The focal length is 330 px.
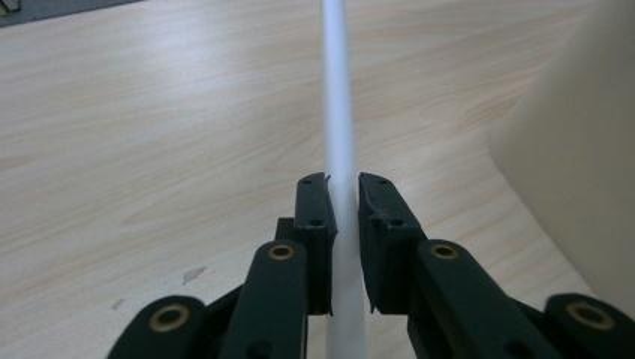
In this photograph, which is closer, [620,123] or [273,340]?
[273,340]

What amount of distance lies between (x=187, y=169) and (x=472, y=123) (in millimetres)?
169

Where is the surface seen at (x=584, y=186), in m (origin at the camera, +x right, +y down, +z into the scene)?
(0.117, 0.003, 0.141)

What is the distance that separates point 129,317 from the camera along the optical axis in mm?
135

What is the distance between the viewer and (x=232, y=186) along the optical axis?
0.168 meters

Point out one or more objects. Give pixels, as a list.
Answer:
- straw (339, 120)

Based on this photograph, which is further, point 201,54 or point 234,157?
point 201,54

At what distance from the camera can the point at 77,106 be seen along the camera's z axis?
0.184 m

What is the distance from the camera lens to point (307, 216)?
3.27 inches

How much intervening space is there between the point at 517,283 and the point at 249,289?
146 millimetres

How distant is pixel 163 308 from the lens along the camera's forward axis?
5.9 centimetres

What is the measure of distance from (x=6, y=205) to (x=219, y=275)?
10.9 cm

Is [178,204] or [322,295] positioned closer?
[322,295]

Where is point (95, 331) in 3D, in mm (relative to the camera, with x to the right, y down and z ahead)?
(-91, 62, 132)

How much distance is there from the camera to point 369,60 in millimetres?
220

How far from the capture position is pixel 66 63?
0.655ft

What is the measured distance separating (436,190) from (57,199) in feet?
0.630

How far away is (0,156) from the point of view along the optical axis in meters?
0.166
